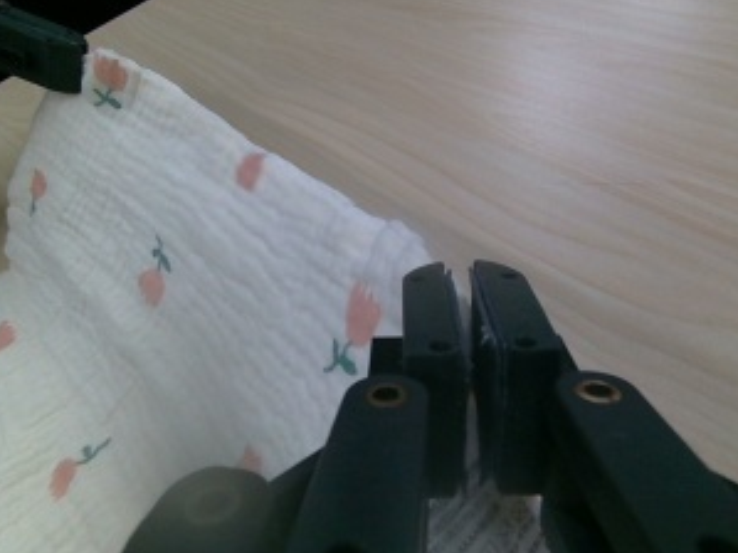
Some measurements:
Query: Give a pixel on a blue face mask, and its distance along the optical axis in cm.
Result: Not found
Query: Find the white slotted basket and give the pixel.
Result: No white slotted basket visible
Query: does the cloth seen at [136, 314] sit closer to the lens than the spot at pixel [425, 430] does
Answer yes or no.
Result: No
